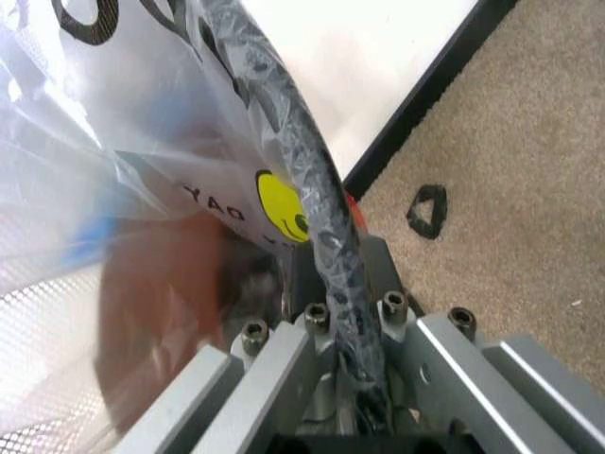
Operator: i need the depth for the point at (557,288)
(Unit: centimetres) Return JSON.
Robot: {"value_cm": 33.1}
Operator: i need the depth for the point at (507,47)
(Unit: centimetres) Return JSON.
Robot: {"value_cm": 44.4}
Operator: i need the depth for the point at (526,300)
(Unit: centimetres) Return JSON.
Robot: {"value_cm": 34.8}
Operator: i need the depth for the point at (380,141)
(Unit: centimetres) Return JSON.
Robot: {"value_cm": 50.4}
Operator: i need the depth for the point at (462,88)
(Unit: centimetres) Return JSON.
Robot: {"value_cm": 47.4}
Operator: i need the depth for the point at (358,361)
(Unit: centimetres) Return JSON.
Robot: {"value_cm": 8.5}
